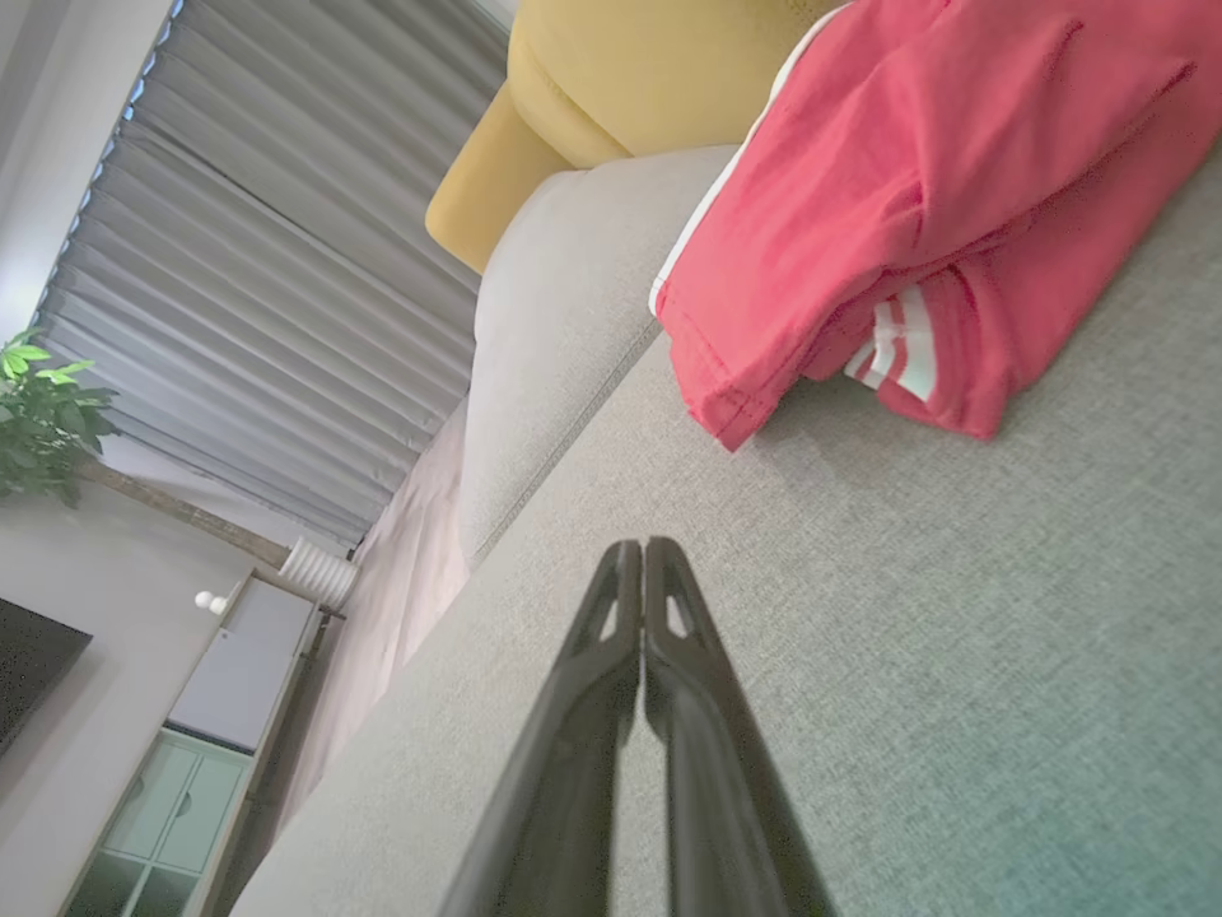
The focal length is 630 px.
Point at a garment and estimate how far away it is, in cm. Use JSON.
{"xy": [942, 191], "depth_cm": 15.4}
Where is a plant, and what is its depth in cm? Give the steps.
Position in the image: (10, 422)
Edge pixels: (7, 343), (21, 495)
Apparent size = √((21 − 7)² + (495 − 343)²) = 153 px
Real size ≈ 69.3 cm
Distance from the camera = focal length × real size ÷ apparent size = 630 × 69.3 ÷ 153 = 285.4 cm
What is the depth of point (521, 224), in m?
2.019
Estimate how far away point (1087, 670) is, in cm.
12.5
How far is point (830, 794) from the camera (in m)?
0.153
